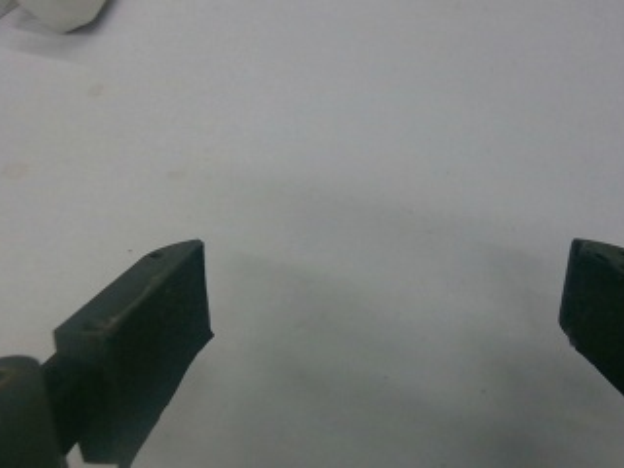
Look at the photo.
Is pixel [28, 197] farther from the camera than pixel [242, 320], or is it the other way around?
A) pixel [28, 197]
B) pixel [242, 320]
A
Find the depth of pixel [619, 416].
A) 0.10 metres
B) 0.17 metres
A
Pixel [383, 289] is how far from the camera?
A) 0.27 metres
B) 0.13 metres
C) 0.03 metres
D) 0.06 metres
B
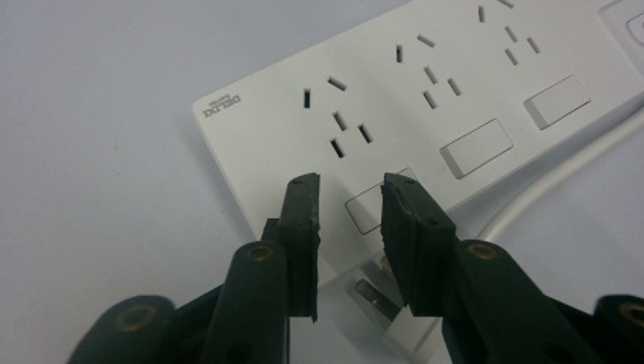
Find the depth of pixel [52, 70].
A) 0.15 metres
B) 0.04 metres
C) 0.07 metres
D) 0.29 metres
A
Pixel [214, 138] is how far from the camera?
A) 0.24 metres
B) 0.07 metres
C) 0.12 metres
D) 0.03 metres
C
